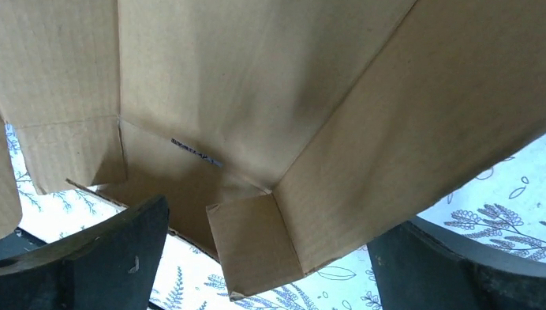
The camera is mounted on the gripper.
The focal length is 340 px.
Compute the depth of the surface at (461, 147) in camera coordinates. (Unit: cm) 8.4 centimeters
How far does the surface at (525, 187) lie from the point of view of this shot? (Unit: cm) 15.9 centimeters
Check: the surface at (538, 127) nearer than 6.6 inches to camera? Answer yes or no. yes
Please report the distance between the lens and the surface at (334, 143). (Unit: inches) 5.1 inches
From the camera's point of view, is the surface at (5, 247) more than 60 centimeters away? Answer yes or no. no
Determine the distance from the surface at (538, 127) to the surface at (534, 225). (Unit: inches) 4.8 inches
